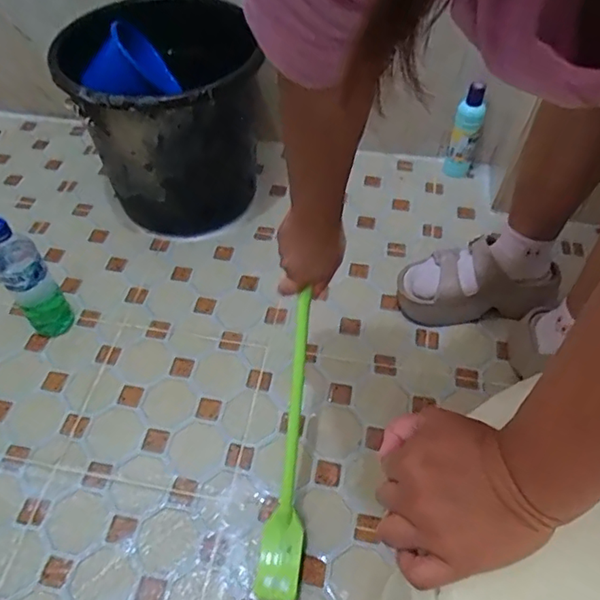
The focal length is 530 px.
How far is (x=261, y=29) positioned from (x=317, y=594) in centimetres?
59.9

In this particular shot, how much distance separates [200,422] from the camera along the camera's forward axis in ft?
2.514

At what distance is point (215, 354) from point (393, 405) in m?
0.284

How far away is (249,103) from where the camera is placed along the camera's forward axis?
891 mm

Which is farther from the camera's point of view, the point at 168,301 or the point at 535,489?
the point at 168,301

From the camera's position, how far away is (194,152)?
826mm

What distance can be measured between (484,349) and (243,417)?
15.38 inches

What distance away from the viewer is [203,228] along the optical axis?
996 mm

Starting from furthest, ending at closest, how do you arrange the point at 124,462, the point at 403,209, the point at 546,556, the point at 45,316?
the point at 403,209, the point at 45,316, the point at 124,462, the point at 546,556

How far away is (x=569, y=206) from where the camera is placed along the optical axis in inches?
29.88

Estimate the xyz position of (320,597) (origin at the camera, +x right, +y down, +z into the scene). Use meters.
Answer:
(0.024, 0.353, 0.627)

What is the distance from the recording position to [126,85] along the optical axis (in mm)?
841

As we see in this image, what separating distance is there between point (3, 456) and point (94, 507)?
0.159m

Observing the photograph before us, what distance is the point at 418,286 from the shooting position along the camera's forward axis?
2.785ft

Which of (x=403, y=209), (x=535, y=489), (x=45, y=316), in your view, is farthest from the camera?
(x=403, y=209)

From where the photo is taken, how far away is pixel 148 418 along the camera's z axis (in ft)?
2.520

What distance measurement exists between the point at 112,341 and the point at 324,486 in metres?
0.409

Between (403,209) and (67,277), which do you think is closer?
(67,277)

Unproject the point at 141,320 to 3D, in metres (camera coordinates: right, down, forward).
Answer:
(-0.265, 0.035, 0.878)

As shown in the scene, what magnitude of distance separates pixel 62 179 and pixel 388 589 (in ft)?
3.101

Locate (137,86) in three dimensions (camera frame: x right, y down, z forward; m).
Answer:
(-0.260, -0.340, 0.844)

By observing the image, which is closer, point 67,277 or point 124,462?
point 124,462

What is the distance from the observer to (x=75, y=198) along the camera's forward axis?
41.05 inches
